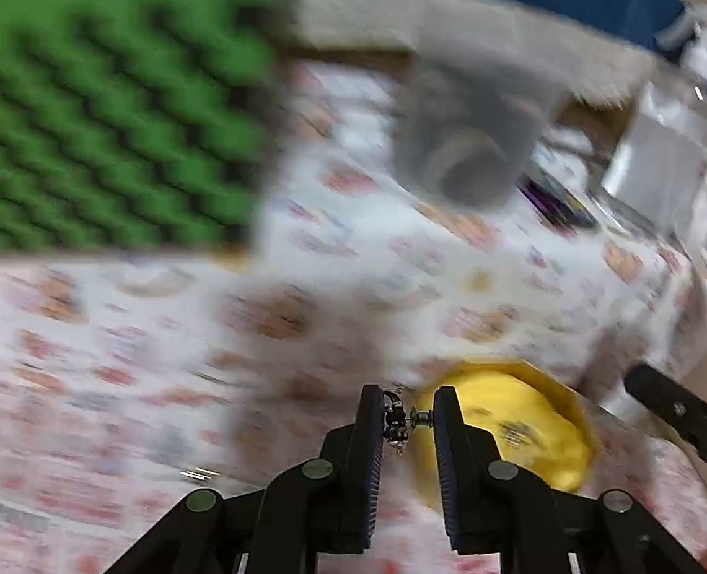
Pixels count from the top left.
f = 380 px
1. How distant is the spot at pixel (158, 230) from the spot at pixel (513, 200)?
A. 19.8 cm
B. 41.5 cm
C. 9.4 cm
A
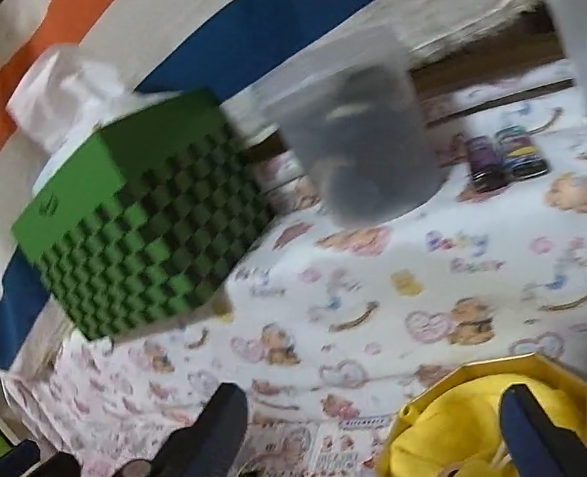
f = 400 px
2. How distant is the spot at pixel (431, 337) from the spot at pixel (220, 448)?
A. 17.0 cm
B. 11.9 cm
C. 34.7 cm
D. 24.3 cm
A
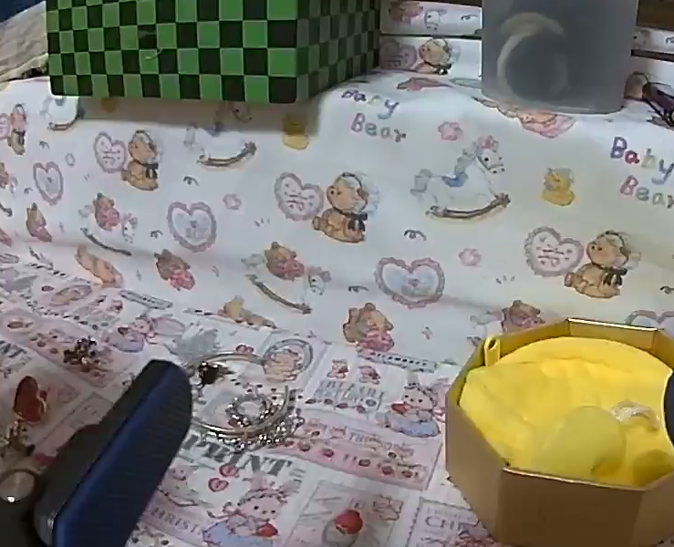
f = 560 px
3. How distant is the spot at pixel (49, 152) from the spot at pixel (330, 545)?
A. 3.7 cm
B. 30.6 cm
C. 7.5 cm
D. 15.2 cm
B
